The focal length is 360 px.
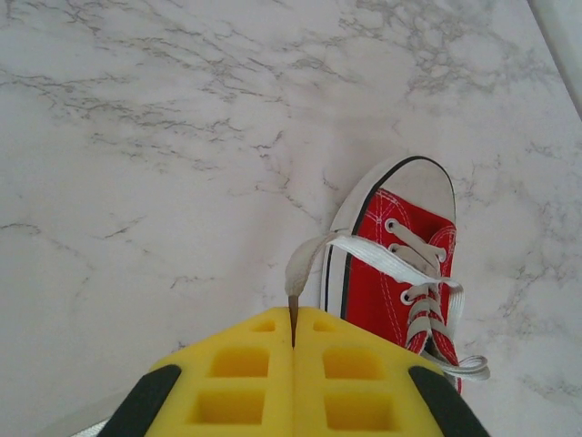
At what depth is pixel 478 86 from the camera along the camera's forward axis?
0.41 m

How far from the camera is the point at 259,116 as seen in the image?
0.25 meters

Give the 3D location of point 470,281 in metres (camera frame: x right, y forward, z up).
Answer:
(0.158, 0.308, -0.056)

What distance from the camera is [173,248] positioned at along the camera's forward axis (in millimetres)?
197

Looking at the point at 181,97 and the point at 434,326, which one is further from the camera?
the point at 181,97

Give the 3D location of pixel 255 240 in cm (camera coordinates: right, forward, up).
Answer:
(-2.2, 22.2, -1.5)

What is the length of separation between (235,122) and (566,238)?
0.41 meters

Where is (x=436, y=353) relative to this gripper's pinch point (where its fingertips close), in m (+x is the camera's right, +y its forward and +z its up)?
(0.073, 0.082, -0.039)

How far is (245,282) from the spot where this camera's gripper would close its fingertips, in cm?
11.9

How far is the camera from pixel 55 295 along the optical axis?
0.541 ft

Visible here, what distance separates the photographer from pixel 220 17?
259 mm

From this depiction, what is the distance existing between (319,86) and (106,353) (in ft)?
0.77

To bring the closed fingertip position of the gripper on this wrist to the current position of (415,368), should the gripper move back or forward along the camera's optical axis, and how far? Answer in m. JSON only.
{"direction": "back", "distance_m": 0.031}

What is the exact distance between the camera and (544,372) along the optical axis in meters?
0.32

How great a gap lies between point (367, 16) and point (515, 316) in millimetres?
317

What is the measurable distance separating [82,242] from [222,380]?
14.8 centimetres

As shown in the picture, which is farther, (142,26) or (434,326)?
(142,26)

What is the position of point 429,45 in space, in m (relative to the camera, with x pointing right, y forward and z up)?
(0.154, 0.388, 0.189)

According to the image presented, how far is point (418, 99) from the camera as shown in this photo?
13.69 inches

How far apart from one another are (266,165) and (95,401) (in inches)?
6.36

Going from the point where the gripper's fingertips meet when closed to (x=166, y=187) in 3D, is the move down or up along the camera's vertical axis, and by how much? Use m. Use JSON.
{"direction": "up", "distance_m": 0.047}

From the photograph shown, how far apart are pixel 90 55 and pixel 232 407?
0.718 ft

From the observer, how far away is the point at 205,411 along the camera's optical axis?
0.06m

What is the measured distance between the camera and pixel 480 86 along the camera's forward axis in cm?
41.7

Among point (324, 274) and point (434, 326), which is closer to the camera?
point (434, 326)

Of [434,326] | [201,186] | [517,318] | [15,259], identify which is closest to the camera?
[15,259]

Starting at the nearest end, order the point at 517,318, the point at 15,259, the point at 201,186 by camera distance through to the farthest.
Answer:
the point at 15,259, the point at 201,186, the point at 517,318
